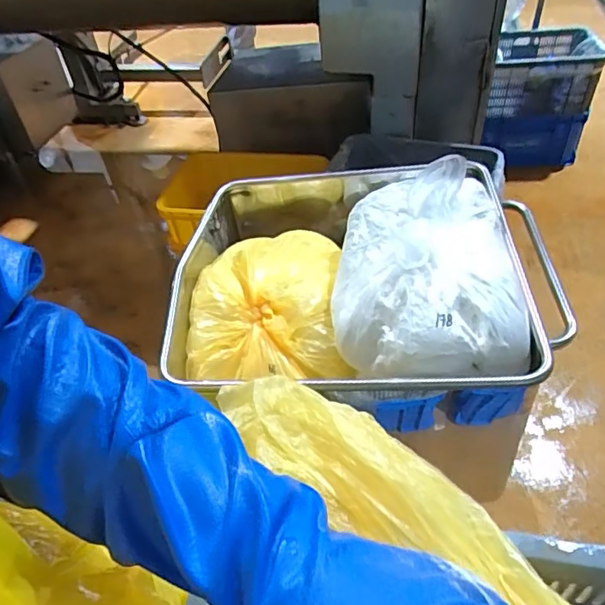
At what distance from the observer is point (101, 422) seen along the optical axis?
0.924 ft

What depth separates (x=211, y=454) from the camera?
0.928 ft

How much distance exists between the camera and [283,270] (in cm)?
118.6

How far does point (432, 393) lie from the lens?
1138 mm

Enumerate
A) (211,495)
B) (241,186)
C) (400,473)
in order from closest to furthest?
1. (211,495)
2. (400,473)
3. (241,186)

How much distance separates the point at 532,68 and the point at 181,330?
2160 millimetres

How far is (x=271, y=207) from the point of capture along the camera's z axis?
61.85 inches

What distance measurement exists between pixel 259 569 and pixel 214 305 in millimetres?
923

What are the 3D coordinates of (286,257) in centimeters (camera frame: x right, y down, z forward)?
(-3.8, -10.9, 124.6)

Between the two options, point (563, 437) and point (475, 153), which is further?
point (475, 153)

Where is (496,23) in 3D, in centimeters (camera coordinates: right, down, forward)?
(56.5, -81.4, 149.5)

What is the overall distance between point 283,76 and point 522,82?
113.6cm

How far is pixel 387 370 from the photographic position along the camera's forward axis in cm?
90.9

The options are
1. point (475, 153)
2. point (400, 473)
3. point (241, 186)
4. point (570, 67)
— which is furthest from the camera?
point (570, 67)

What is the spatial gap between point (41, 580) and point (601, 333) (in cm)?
200.6

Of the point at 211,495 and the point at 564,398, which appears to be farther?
the point at 564,398

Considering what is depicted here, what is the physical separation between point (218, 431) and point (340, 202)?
1392 mm

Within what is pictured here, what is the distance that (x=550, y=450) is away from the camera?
1629 millimetres

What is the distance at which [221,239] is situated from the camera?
4.706 feet

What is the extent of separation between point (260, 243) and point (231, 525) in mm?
1124

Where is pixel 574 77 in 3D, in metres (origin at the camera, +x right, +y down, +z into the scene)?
(1.306, -1.079, 2.459)

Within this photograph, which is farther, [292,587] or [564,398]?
[564,398]

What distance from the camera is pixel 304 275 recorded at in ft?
3.729
